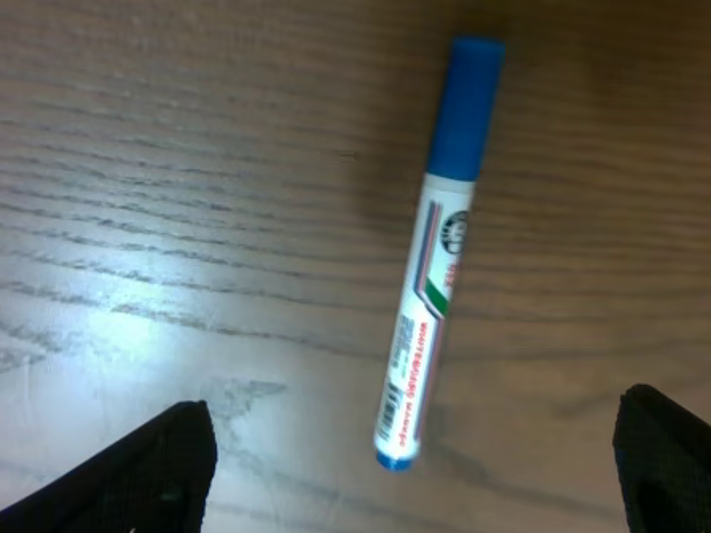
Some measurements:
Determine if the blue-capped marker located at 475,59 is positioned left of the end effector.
No.
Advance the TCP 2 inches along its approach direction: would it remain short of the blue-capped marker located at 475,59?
Yes.
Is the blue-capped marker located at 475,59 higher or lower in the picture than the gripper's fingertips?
Higher.
